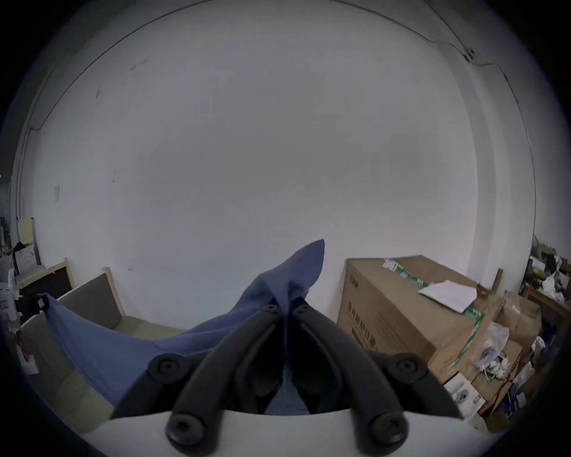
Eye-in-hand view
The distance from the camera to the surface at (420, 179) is 760 mm.
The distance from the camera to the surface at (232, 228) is 747 mm.
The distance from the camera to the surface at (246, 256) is 776 mm.
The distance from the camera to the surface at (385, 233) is 811 mm.
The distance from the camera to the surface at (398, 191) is 770 mm.
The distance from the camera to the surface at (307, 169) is 729 mm.
